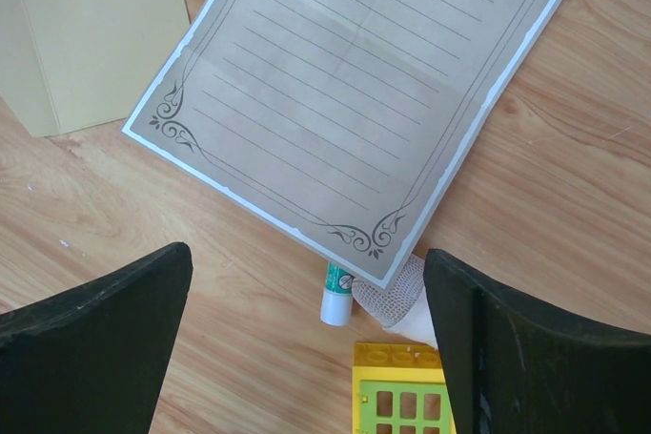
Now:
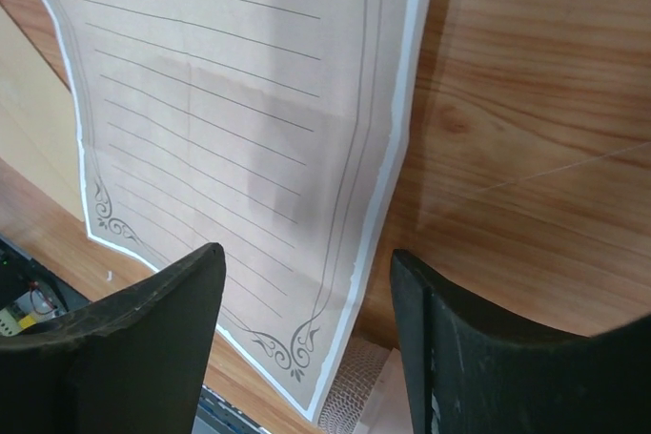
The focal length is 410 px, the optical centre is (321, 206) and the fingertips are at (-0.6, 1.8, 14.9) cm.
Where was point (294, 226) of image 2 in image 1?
[407, 144]
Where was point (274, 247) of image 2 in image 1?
[378, 158]
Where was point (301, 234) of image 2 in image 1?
[410, 148]
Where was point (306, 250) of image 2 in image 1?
[409, 160]
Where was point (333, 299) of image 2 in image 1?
[421, 194]
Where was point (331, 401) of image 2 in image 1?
[406, 271]
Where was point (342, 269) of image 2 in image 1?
[434, 174]
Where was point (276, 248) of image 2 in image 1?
[380, 159]
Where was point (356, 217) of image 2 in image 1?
[455, 141]
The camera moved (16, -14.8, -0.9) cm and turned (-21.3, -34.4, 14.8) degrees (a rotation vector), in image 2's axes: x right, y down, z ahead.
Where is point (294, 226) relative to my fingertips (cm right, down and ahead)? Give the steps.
Same point in image 1: (407, 144)
Lens distortion: small
Without the rotation = (407, 144) rotated by (21.3, 34.4, -14.8) degrees = (742, -188)
Parallax in x = 742 - 294 = 448 px
Pixels from centre = 742 - 321 = 421 px
Depth = (focal length * move right - pixels from centre * move ahead) / parallax = (410 * 16 - 421 * (-0.9)) / 448 = (6560 - (-378.9)) / 448 = 6938.9 / 448 = 15.5 cm
Right of the camera = (x - centre x) * depth / focal length = (294 - 321) * 15.5 / 410 = -1.0 cm
Down from the camera = (y - centre y) * depth / focal length = (226 - 206) * 15.5 / 410 = 0.8 cm
From the fingertips = (right, down, depth) - fingertips = (-1.0, 0.8, 15.5) - (-0.6, 1.8, 14.9) = (-0.4, -1.0, 0.6) cm
Between the fingers? maybe
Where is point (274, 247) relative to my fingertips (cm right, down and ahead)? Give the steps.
Same point in image 1: (378, 158)
Lens distortion: small
Without the rotation = (378, 158) rotated by (21.3, 34.4, -14.8) degrees = (681, -132)
Parallax in x = 681 - 274 = 407 px
Pixels from centre = 681 - 321 = 360 px
Depth = (focal length * move right - pixels from centre * move ahead) / parallax = (410 * 16 - 360 * (-0.9)) / 407 = (6560 - (-324)) / 407 = 6884 / 407 = 16.9 cm
Right of the camera = (x - centre x) * depth / focal length = (274 - 321) * 16.9 / 410 = -1.9 cm
Down from the camera = (y - centre y) * depth / focal length = (247 - 206) * 16.9 / 410 = 1.7 cm
From the fingertips = (right, down, depth) - fingertips = (-1.9, 1.7, 16.9) - (-0.6, 1.8, 14.9) = (-1.3, -0.1, 2.0) cm
Between the fingers? maybe
